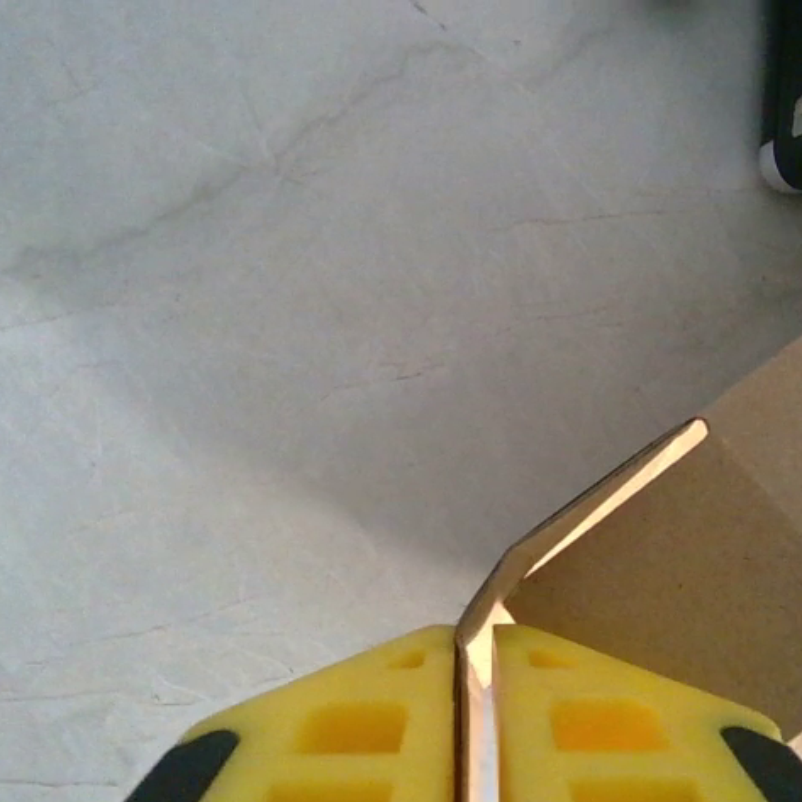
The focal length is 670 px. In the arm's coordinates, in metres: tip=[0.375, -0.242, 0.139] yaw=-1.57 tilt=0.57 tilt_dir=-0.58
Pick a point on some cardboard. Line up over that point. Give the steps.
Cardboard: at (775, 558)
Going straight down, the gripper lands at: (348, 531)
Offset right in the image ≈ 0.035 m
Offset up in the image ≈ 0.015 m, ignoring height (the point only appears below the landing spot because of the viewpoint)
Image right, in the arm's axes = (cos(yaw), sin(yaw)) = (cos(-1.57), sin(-1.57)) = (0.001, -1.000)
Image up, in the arm's axes = (-sin(yaw), cos(yaw)) = (1.000, 0.001)
Move = offset right * image right + offset up * image up = 0.035 * (0.001, -1.000) + 0.015 * (1.000, 0.001) = (0.015, -0.035) m
Goal = tip + move = (0.375, -0.242) + (0.015, -0.035) = (0.390, -0.277) m
Distance to move = sqrt(0.015^2 + (-0.035)^2) = 0.038 m
Lined up before moving (within 0.02 m)? 0.038 >= 0.02, so no
